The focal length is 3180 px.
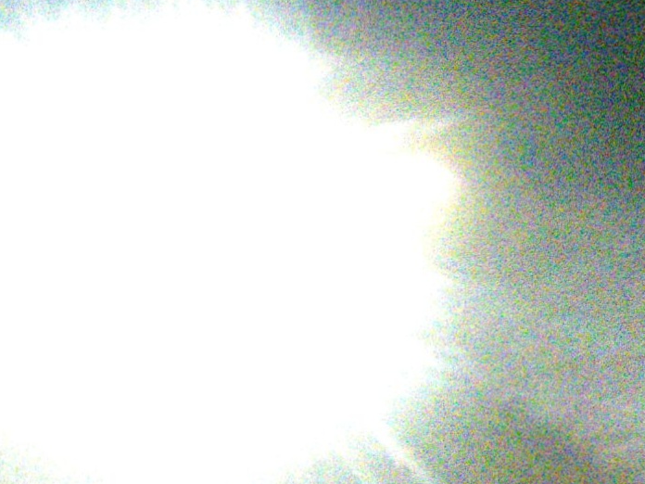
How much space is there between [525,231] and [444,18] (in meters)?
4.44

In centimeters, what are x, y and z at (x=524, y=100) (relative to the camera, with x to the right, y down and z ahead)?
(394, -274, 6224)

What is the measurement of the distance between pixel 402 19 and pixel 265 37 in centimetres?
271

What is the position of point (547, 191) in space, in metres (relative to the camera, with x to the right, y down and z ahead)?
(4.37, -0.99, 62.25)

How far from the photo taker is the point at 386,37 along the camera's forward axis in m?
62.2

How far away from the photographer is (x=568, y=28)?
62.3 metres

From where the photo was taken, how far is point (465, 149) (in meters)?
62.4

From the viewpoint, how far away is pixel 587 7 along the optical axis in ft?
204

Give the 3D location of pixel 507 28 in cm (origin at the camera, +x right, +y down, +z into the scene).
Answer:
(359, -414, 6226)

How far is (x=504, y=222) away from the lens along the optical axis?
205 ft

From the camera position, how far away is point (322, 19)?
2447 inches

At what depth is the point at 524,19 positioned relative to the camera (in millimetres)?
62224

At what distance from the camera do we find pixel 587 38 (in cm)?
5821

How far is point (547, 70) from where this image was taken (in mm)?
62116
